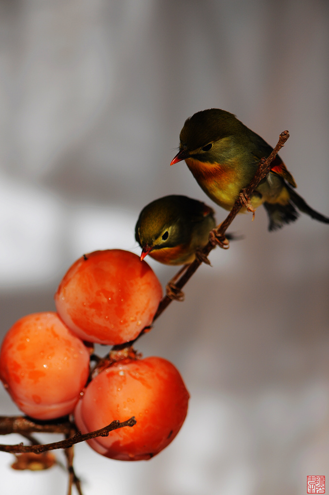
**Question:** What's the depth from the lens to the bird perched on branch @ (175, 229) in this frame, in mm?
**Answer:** 278 millimeters from the camera.

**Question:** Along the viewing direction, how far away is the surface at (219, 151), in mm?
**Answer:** It's 259 millimeters away.

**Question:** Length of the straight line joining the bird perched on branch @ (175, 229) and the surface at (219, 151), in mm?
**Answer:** Estimated: 42 millimeters.

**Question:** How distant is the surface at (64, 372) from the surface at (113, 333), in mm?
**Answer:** Close to 26 millimeters.

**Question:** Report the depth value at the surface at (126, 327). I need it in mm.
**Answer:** 257 millimeters, roughly.

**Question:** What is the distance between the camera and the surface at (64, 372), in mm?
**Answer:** Looks like 254 millimeters.

